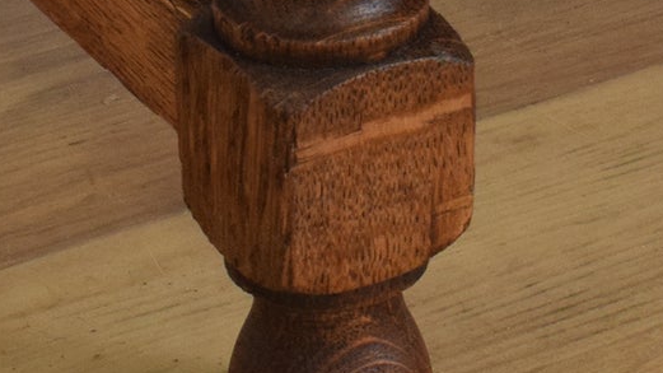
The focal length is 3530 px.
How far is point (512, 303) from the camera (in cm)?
95.8
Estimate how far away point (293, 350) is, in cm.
87.6
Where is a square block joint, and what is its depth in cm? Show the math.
Position in the image: (327, 158)
Endpoints: (181, 158), (471, 158)
Size in pixels = 471 − 181 = 290 px
Actual size ≈ 7.1 cm
Distance = focal length × actual size / size in pixels = 3530 × 7.1 / 290 = 86.4 cm
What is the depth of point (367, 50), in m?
0.86
